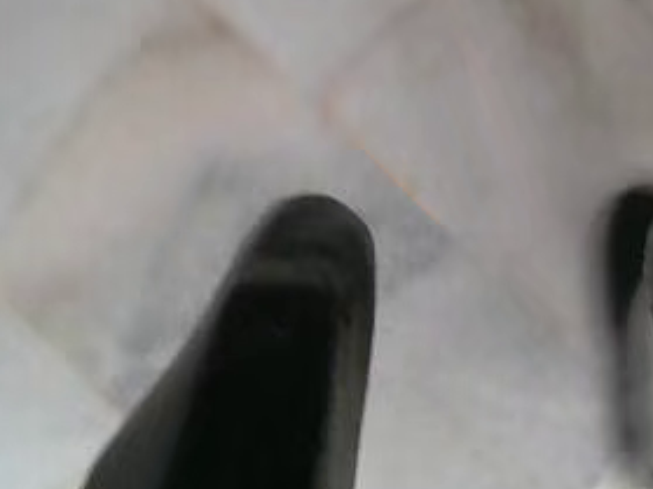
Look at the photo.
In this image, the depth of the point at column 511, row 43 is roughly 63.8 cm.
The distance from the camera to the point at column 417, row 111 comes out to 65.5 cm.
The real-world distance between the point at column 417, row 111 and the point at column 511, row 43 is approximately 7.9 cm.
Seen from the camera, the point at column 176, row 57 lies at a depth of 68.2 cm.
